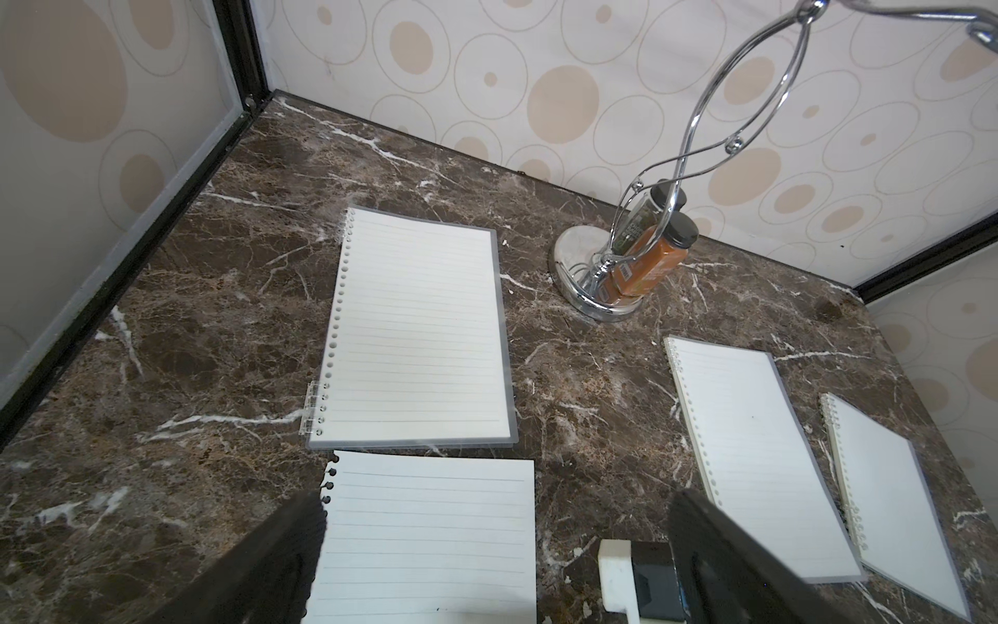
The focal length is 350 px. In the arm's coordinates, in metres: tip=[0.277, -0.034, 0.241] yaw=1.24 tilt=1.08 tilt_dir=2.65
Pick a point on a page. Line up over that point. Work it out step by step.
Page: pixel (428, 547)
Where the gripper would land: (410, 544)
Offset right in the picture ≈ 0.014 m
Offset up in the picture ≈ -0.001 m
Picture right, in the arm's axes = (cos(yaw), sin(yaw)) = (cos(1.24), sin(1.24)) = (0.325, 0.946)
Picture up, in the arm's axes = (-sin(yaw), cos(yaw)) = (-0.946, 0.325)
Move = offset right × picture right + offset up × picture up = 0.014 × (0.325, 0.946) + (-0.001) × (-0.946, 0.325) = (0.005, 0.013) m
New position = tip + move = (0.277, -0.034) + (0.005, 0.013) = (0.282, -0.021) m
Length of the move = √(0.005² + 0.013²) = 0.014 m
Lined up already (within 0.02 m)? 0.014 < 0.02, so yes
